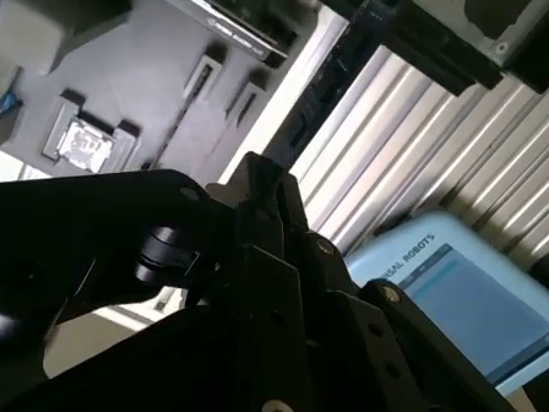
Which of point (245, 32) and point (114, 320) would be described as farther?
point (114, 320)

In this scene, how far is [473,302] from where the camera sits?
430mm

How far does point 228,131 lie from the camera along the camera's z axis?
1.223 ft

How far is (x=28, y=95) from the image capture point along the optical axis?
35.5cm

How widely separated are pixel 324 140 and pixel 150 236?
11.76 inches

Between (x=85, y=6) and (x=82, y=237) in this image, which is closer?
(x=82, y=237)

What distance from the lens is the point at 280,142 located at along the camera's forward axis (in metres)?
0.156

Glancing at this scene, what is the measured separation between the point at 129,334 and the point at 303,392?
451mm

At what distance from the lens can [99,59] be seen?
1.130 feet

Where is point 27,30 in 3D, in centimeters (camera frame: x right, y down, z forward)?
(-10.9, -7.7, 20.6)

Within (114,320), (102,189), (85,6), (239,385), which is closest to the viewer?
(239,385)

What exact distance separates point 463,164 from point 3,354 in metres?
0.387

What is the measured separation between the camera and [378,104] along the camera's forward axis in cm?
37.4

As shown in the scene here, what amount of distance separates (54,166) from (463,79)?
310 mm

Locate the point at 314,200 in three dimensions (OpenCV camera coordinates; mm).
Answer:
(33, -5, 413)

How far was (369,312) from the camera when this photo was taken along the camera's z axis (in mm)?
95

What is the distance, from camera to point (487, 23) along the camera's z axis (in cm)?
19.3

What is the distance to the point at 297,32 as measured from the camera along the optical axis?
0.305 metres

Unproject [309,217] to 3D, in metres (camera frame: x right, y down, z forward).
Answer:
(0.030, 0.010, 0.421)

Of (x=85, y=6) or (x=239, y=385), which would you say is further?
(x=85, y=6)

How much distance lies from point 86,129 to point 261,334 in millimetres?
327

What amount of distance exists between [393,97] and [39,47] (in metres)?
0.254

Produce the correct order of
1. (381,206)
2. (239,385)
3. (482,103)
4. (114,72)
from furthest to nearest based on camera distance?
(381,206)
(482,103)
(114,72)
(239,385)
